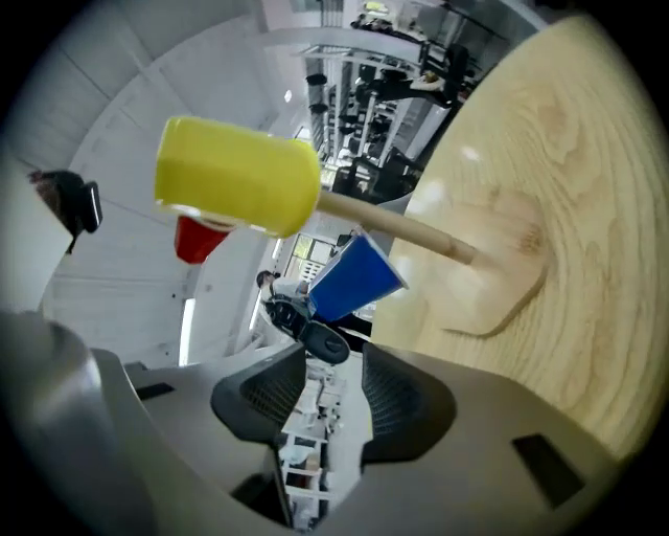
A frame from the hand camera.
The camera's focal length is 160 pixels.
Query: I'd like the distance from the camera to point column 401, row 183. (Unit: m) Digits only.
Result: 1.23
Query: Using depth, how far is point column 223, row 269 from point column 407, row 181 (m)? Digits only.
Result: 3.38
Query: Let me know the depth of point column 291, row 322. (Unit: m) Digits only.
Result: 1.25
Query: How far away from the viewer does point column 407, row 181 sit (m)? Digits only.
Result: 1.21
